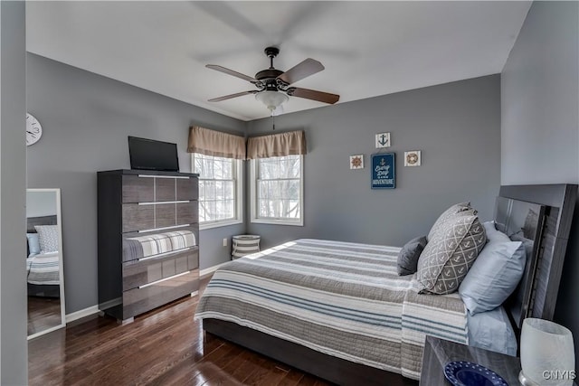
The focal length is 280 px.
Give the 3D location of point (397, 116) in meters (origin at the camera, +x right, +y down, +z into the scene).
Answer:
(1.42, -1.01, 3.64)

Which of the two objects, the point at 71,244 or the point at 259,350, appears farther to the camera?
the point at 71,244

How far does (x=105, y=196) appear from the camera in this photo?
9.53 feet

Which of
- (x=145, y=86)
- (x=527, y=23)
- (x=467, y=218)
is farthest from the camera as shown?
(x=145, y=86)

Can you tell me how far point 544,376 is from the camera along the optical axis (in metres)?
0.90

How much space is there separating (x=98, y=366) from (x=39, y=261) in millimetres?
1134

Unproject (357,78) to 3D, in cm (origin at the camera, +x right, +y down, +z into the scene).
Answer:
(77, -130, 315)

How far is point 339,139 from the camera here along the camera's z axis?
4.08 meters

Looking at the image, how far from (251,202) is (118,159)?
224 cm

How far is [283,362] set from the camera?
2.03 metres

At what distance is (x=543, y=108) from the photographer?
1.66 metres

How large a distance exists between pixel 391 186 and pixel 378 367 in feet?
8.15

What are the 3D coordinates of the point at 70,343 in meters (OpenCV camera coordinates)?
(-1.87, 1.29, 2.37)

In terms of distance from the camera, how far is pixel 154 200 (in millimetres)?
3045

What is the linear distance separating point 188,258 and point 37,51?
8.12 feet

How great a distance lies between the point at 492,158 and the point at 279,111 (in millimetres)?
2451

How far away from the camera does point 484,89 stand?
312cm

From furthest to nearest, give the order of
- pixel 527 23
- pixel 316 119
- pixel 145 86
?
1. pixel 316 119
2. pixel 145 86
3. pixel 527 23

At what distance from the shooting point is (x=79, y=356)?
218 centimetres

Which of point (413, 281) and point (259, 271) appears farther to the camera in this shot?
point (259, 271)

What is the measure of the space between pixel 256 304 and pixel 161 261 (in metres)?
1.53

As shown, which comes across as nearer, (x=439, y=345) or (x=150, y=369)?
(x=439, y=345)

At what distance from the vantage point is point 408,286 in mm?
1816
